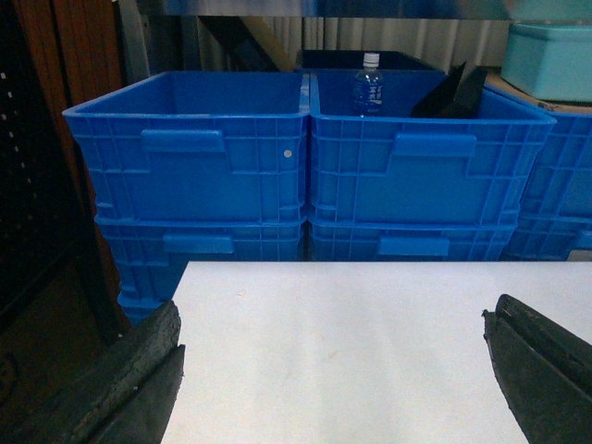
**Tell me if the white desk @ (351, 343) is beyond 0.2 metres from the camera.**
yes

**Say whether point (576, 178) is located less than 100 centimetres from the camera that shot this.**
yes

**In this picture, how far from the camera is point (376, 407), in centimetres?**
approximately 35.1 centimetres

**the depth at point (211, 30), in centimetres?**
approximately 120.3 centimetres

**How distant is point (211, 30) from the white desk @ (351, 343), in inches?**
approximately 45.6 inches

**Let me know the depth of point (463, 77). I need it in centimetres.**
approximately 65.0 centimetres

